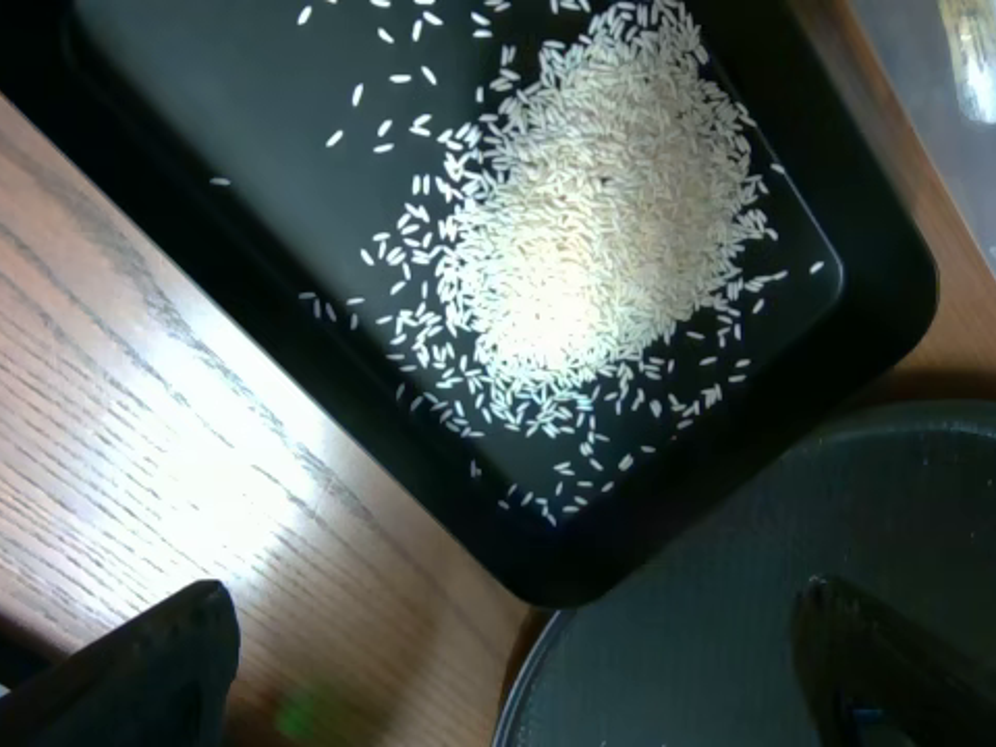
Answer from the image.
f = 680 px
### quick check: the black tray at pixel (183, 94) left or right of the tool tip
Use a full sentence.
Horizontally, the black tray at pixel (183, 94) is offset from the gripper to the left.

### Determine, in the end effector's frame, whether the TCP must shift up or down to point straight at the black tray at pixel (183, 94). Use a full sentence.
In the end effector's frame, pointing straight at the black tray at pixel (183, 94) requires the gripper to move up.

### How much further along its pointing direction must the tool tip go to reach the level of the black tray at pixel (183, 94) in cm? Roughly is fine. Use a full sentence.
Depth-wise, along the approach, the black tray at pixel (183, 94) lies in front of the fingers by 16 centimetres.

